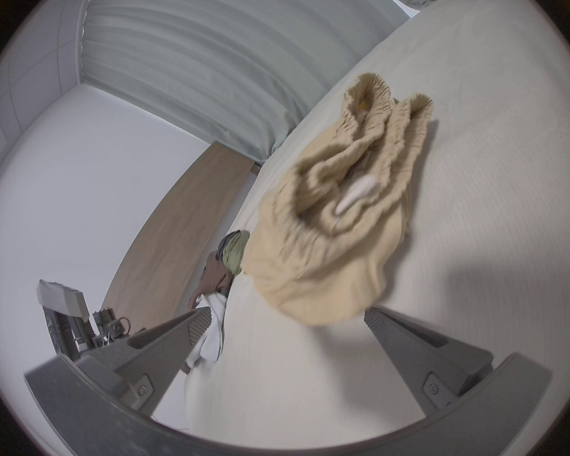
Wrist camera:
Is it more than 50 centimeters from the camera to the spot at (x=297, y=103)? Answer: yes
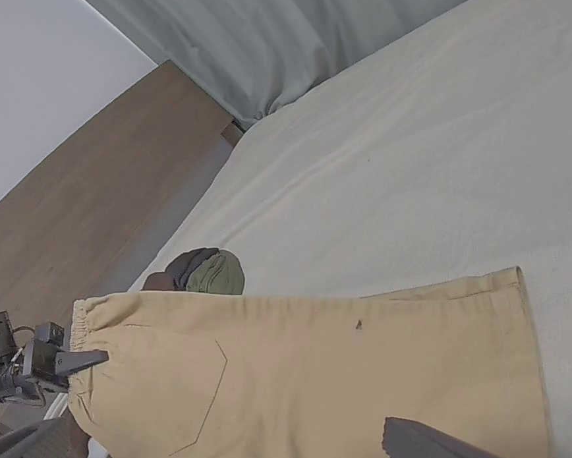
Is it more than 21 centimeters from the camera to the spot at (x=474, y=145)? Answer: yes
